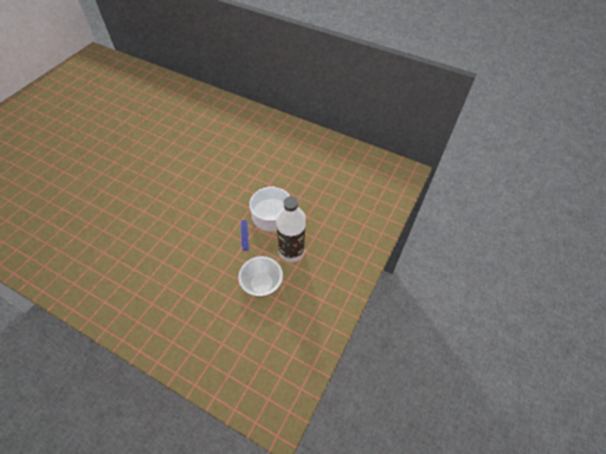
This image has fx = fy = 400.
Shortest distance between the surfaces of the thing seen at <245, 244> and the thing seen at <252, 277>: 5.4 cm
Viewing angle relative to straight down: 35 deg
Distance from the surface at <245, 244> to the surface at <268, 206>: 12.3 cm
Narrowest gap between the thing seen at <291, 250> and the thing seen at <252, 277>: 3.1 cm
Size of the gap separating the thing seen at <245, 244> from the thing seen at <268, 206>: 1.3 cm
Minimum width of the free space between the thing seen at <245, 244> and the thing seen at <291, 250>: 7.0 cm
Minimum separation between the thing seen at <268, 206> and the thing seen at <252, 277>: 9.4 cm
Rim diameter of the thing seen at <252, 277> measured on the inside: 8.5 cm
